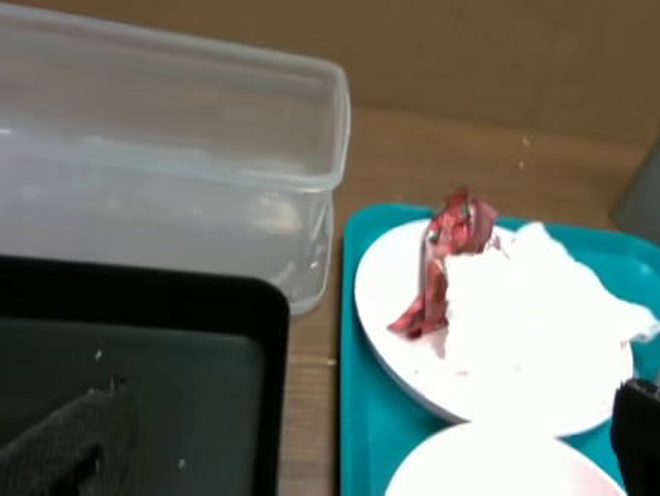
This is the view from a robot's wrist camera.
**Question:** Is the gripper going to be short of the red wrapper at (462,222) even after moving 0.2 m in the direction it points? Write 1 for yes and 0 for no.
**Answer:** 1

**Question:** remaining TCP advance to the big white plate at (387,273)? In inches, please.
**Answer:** Around 8.9 in forward.

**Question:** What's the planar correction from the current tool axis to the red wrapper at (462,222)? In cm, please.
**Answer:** It's 6.3 cm right and 8.9 cm down in the gripper's frame.

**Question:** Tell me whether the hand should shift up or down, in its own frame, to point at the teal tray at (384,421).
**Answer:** In the gripper frame, pointing straight at the teal tray at (384,421) requires the gripper to move down.

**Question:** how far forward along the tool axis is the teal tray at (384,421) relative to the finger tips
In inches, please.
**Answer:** I'd say 4.9 in.

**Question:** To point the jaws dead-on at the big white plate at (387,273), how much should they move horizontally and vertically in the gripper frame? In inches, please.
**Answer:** You'd move 0.3 in right and 4.5 in down.

